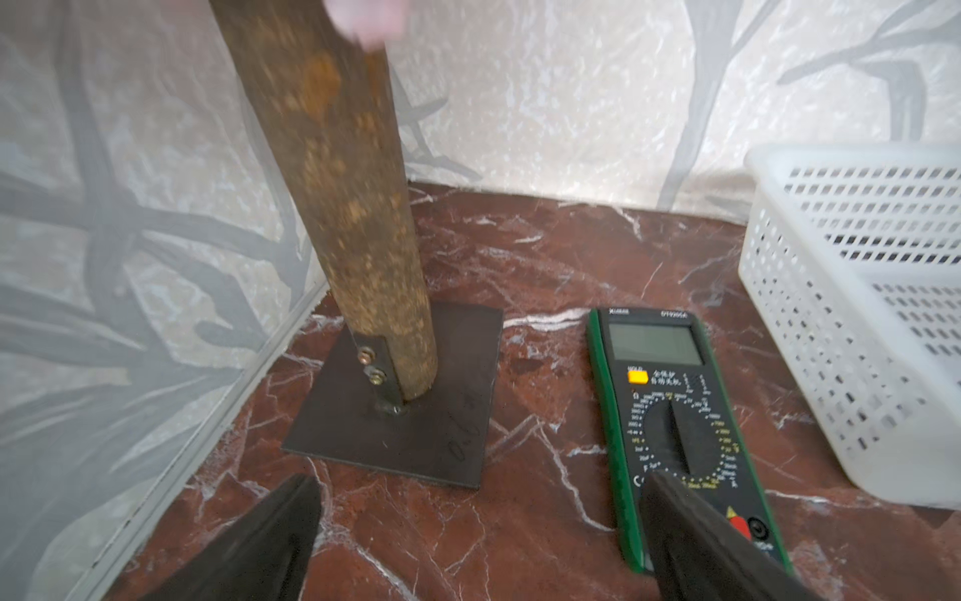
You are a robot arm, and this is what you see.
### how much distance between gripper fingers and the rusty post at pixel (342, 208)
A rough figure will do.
11 centimeters.

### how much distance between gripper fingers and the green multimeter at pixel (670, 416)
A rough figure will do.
18 centimeters.

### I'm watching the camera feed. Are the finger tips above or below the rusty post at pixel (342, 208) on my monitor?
Below.

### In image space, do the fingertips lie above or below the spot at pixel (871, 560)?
Above.

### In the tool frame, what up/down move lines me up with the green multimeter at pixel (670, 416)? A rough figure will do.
Down 7 centimeters.

